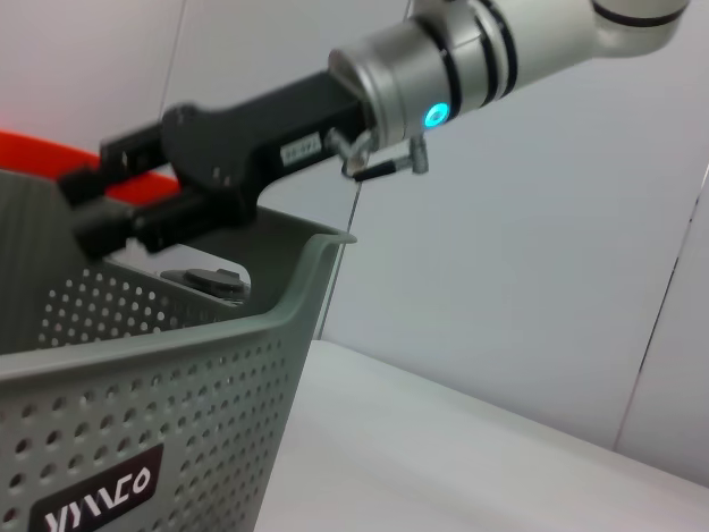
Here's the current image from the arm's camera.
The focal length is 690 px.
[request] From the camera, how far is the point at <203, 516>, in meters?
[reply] 0.298 meters
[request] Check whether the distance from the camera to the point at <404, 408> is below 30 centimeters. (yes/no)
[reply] no
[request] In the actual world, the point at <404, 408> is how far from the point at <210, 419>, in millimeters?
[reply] 469 millimeters
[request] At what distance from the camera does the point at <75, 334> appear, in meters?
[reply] 0.447 meters
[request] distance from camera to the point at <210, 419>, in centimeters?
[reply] 27.6 centimeters
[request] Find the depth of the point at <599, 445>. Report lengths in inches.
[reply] 32.3 inches
